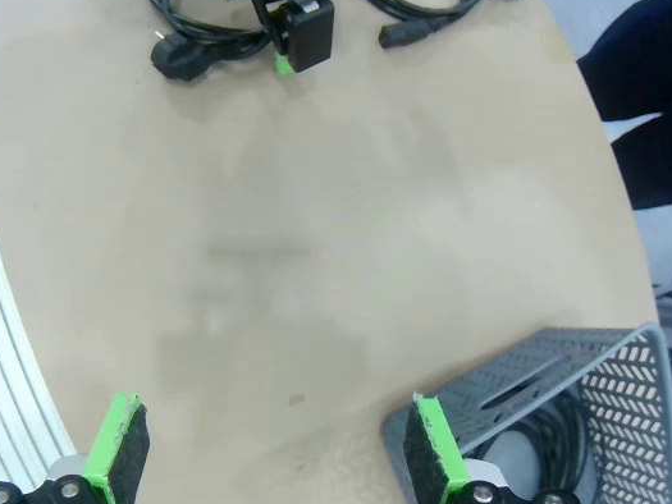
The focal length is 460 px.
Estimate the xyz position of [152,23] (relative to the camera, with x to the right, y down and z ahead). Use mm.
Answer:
(-156, -202, 351)

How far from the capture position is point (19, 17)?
32.4 cm

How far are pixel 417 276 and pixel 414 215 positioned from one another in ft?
0.169

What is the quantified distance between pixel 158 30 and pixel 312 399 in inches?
13.39

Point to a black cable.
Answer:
(560, 429)

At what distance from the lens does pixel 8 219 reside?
0.316 metres

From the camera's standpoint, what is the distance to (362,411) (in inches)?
14.44

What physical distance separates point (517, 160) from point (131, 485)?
0.410m

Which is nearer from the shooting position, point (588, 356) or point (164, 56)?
point (588, 356)

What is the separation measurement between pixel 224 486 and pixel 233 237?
20.4cm

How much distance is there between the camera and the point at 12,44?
0.322 metres

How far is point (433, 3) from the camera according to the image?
0.408 metres

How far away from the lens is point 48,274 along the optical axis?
32.1 cm

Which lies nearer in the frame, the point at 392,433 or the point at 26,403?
the point at 392,433

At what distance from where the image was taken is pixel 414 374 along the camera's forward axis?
378 millimetres

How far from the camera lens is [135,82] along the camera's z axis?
1.132 ft

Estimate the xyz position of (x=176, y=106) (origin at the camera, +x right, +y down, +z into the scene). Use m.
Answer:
(-0.128, -0.120, 0.351)

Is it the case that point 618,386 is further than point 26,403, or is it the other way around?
point 26,403
